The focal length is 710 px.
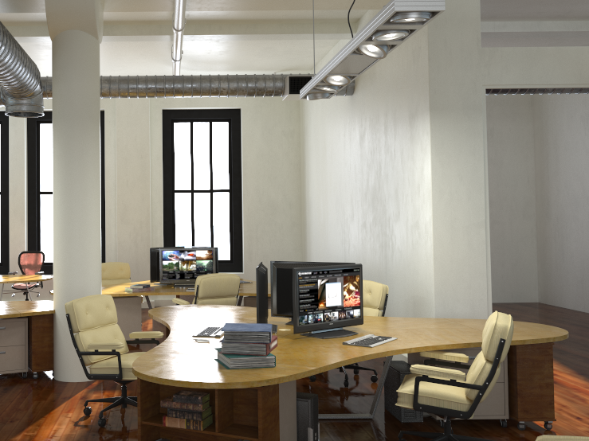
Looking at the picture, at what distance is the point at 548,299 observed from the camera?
582 inches

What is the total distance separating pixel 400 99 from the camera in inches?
330

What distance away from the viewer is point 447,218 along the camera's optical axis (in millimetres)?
7556

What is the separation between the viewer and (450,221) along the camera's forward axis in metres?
7.56

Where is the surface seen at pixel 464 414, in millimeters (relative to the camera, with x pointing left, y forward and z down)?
(-1066, 4847, 1245)

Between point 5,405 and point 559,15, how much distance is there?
8758 mm

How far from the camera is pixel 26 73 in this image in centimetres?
801

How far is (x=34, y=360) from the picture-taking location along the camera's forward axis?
7.19 metres

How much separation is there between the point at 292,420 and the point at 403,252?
378 cm

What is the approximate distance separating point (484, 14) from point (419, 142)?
10.7 ft

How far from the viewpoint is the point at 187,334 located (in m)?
5.71

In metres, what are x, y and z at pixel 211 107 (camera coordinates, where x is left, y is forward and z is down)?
(1.65, 14.02, -2.27)

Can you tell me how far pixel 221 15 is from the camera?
9409mm

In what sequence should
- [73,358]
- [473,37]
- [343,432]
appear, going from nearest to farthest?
[343,432] → [73,358] → [473,37]

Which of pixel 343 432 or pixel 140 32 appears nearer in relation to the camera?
pixel 343 432

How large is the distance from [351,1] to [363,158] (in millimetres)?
2416

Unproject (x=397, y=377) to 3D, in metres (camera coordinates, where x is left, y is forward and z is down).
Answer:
(-0.83, 6.14, 1.30)

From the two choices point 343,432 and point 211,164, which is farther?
point 211,164

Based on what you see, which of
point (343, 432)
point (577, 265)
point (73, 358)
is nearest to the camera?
point (343, 432)

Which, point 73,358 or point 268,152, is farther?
point 268,152

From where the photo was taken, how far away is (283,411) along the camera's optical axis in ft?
15.8

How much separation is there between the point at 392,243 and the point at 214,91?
3.32m

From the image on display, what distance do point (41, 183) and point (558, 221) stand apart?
13.2 m
